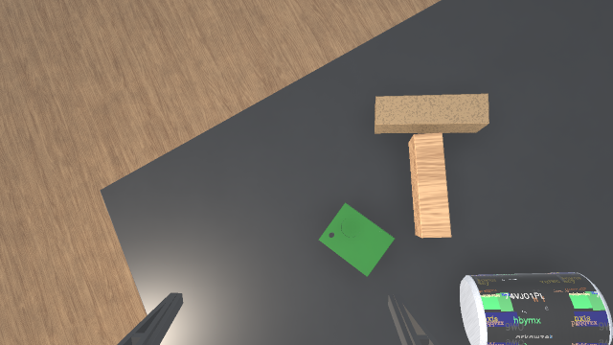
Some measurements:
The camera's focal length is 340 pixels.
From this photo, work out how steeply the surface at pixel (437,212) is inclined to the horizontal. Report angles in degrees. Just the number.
0

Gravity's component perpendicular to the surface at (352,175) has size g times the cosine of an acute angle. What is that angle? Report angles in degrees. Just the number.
0

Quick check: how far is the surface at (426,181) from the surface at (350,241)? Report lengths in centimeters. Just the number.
10.6

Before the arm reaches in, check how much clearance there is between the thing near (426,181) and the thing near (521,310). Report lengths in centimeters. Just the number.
4.4

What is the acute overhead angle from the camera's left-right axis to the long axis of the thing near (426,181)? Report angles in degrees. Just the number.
88

